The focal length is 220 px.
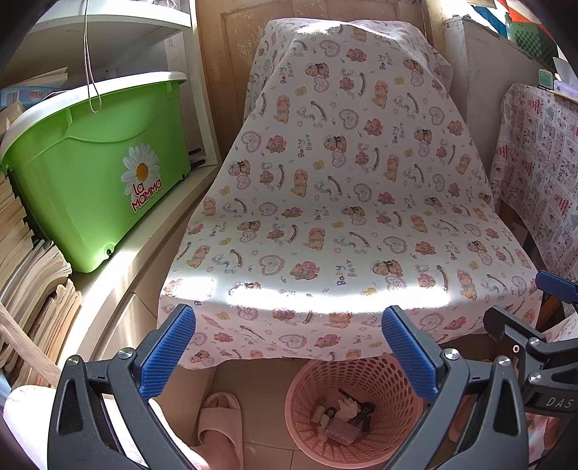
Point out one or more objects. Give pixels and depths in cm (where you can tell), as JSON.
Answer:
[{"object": "bear-printed cloth", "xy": [343, 174], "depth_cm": 36.0}, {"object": "pink perforated basket", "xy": [352, 405], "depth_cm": 42.2}, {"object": "pink slipper", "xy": [220, 421], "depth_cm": 38.1}, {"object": "green storage bin", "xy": [98, 170]}]

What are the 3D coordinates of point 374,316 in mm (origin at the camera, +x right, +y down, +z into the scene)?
(89, 77, 208)

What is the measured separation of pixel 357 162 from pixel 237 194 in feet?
0.704

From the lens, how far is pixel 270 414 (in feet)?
1.441

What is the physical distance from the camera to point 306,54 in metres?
0.266

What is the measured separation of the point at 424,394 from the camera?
0.054 m

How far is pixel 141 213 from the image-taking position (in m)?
0.355

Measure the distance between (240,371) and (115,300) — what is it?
431mm

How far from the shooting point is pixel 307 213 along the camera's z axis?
0.357m

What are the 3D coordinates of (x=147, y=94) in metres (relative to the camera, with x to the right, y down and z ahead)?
(-0.263, -0.276, 0.287)

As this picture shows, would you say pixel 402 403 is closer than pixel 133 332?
No

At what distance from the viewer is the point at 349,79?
0.277 meters

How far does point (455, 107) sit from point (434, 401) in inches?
17.42

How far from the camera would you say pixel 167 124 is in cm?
38.6

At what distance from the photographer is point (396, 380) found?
0.342 m

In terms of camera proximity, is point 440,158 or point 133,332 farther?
point 440,158

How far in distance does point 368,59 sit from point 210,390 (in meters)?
0.829

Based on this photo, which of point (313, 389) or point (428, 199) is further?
point (313, 389)
